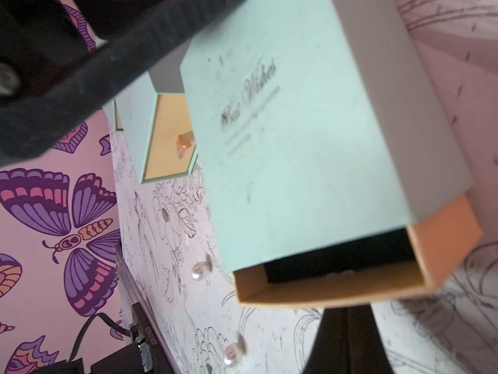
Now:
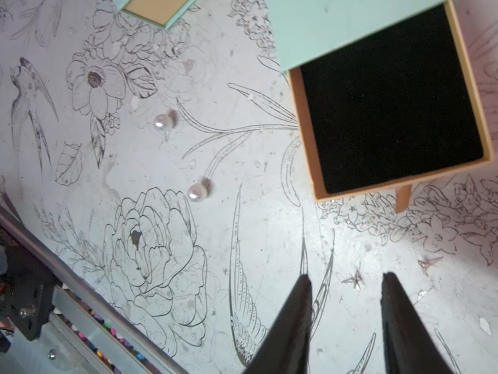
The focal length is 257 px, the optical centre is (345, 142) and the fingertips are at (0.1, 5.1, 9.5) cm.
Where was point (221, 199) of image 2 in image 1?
[255, 363]
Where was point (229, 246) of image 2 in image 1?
out of view
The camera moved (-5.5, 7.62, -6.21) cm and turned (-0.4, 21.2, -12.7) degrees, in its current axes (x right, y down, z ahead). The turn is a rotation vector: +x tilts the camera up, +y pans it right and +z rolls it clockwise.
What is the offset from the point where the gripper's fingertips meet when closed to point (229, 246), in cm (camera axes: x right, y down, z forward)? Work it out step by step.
Match in image 1: out of view, so can't triangulate
Depth by eye ≈ 19.8 cm
Right of the camera ≈ -9.0 cm
Down from the camera ≈ 7.4 cm
Offset = (right, down, depth) − fingertips = (-9.0, 7.4, 19.8) − (0.1, 5.1, 9.5) = (-9.1, 2.3, 10.3) cm
Is that point where the fingertips would close? no
